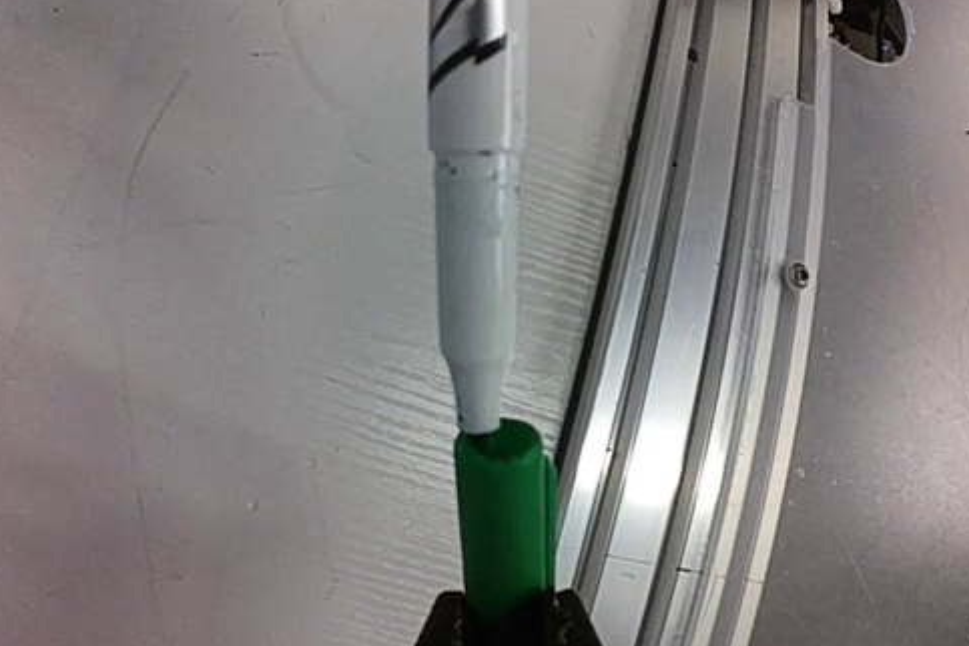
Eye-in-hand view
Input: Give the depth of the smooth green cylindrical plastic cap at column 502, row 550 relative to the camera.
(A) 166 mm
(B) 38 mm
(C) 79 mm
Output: (C)
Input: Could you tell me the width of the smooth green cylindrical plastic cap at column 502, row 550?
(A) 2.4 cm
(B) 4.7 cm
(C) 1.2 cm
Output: (C)
